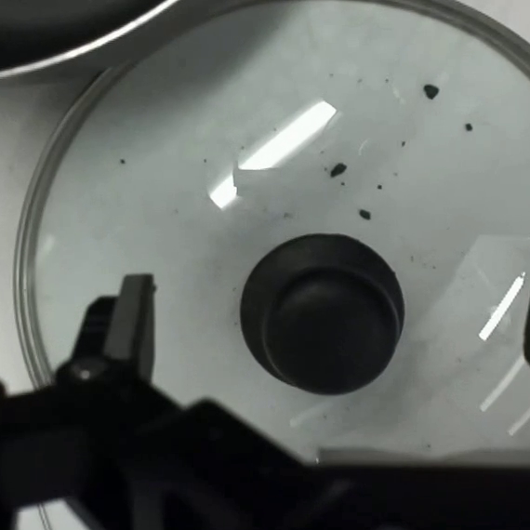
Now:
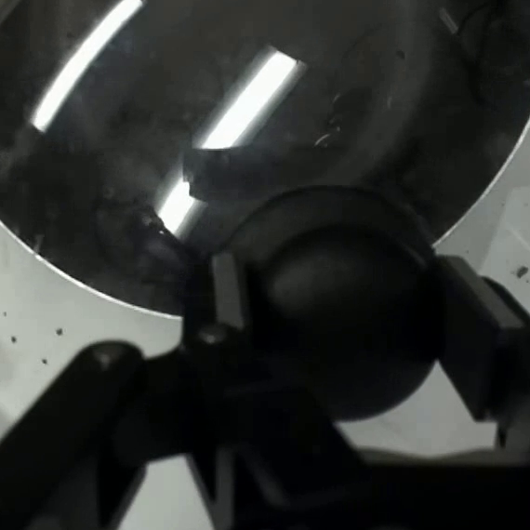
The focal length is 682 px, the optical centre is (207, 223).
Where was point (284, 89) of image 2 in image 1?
out of view
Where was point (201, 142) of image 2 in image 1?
out of view
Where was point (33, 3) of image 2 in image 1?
out of view
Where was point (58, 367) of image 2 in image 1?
out of view
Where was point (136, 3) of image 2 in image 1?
out of view
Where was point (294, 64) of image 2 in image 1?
out of view
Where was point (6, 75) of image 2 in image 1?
out of view
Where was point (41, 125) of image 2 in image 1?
out of view
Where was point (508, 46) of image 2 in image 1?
out of view
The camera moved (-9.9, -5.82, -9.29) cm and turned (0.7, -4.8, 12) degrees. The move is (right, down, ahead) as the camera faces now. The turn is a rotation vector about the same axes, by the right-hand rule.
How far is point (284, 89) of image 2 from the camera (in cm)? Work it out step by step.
In image 1: out of view, so can't triangulate
Depth ≈ 21.2 cm
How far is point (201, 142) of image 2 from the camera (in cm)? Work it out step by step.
In image 1: out of view, so can't triangulate
Depth ≈ 21.5 cm
